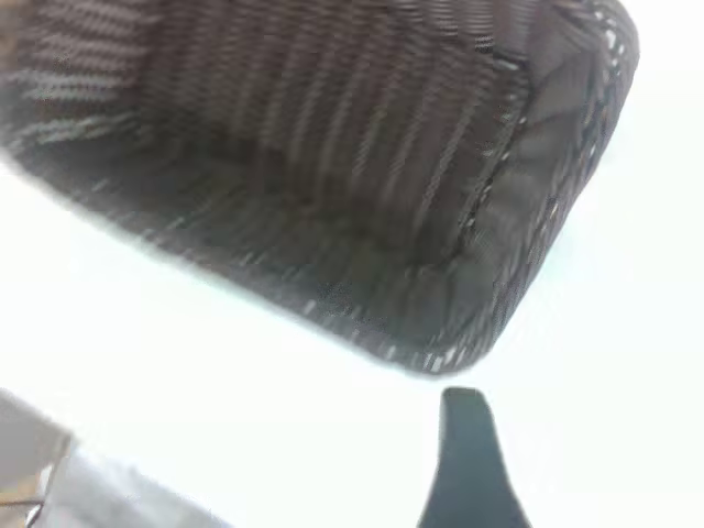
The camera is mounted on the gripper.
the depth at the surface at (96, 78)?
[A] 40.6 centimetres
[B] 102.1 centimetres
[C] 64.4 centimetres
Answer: [A] 40.6 centimetres
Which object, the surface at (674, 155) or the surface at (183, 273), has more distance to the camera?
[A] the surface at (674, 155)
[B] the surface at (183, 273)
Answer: [B] the surface at (183, 273)
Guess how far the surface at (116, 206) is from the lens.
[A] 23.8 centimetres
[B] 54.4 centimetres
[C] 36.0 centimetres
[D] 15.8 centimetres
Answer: [C] 36.0 centimetres
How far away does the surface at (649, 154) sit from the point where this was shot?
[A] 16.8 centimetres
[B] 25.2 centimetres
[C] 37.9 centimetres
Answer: [C] 37.9 centimetres
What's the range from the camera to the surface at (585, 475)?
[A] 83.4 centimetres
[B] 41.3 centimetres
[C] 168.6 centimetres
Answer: [B] 41.3 centimetres
